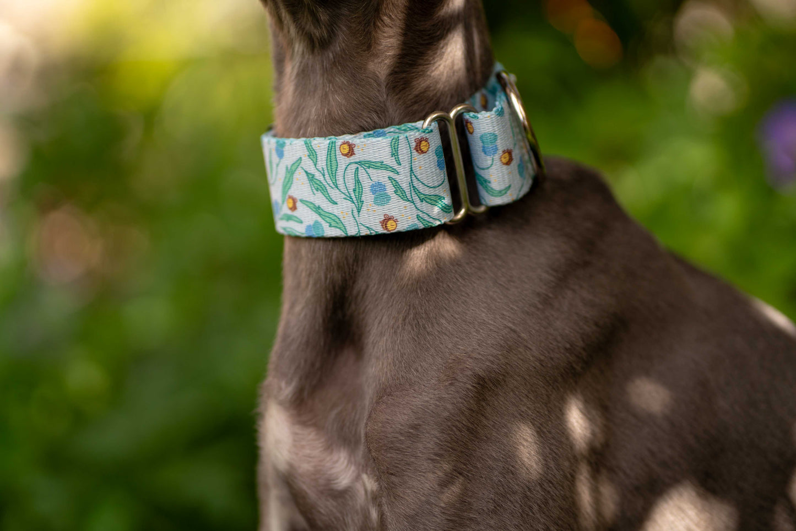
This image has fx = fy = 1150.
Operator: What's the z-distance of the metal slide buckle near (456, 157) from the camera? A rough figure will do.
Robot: It's 46 centimeters away.
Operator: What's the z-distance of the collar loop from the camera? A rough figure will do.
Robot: It's 45 centimeters away.
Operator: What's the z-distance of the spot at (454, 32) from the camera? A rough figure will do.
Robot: It's 47 centimeters away.
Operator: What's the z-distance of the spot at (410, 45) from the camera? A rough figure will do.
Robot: It's 46 centimeters away.
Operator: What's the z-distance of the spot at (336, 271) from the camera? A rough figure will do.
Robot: It's 49 centimeters away.
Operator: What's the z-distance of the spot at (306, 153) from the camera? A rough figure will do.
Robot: It's 46 centimeters away.
